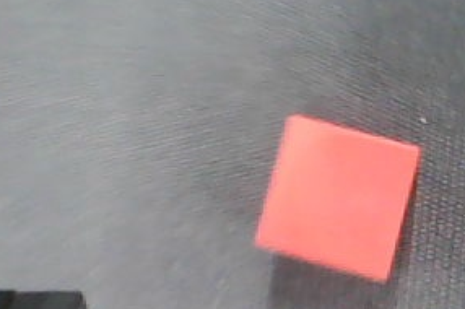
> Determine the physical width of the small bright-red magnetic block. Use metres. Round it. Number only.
0.04
